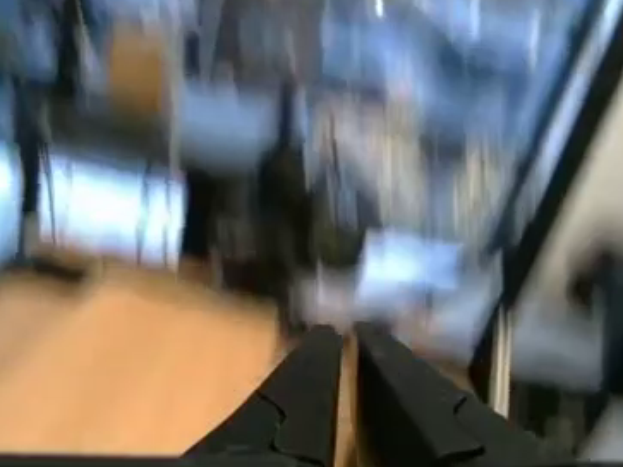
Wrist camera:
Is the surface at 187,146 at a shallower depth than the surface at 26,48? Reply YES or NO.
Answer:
YES
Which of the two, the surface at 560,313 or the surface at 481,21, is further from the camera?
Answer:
the surface at 481,21
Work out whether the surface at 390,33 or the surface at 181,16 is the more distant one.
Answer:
the surface at 390,33
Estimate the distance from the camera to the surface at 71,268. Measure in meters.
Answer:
0.82 metres
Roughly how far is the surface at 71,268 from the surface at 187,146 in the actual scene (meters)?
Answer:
0.45 metres
